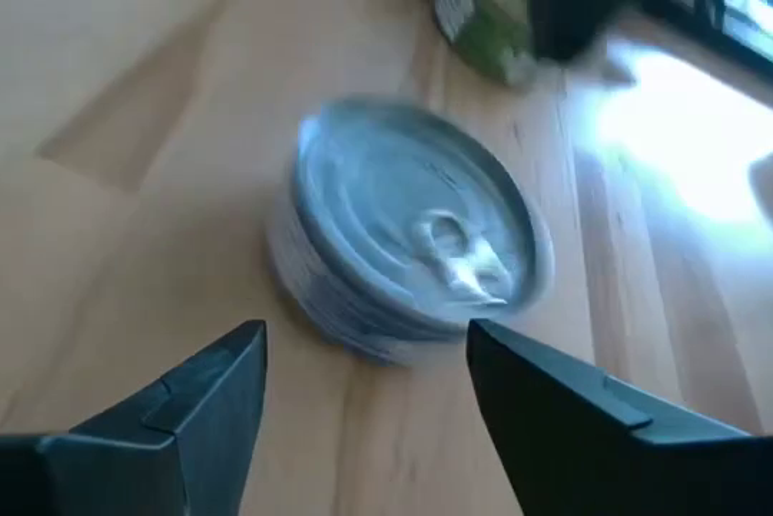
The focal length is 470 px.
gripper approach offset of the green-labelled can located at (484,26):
17 cm
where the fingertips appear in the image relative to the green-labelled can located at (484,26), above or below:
below
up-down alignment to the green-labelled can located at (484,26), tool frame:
8 cm up
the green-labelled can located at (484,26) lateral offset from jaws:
7 cm to the right
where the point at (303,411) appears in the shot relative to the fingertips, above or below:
below
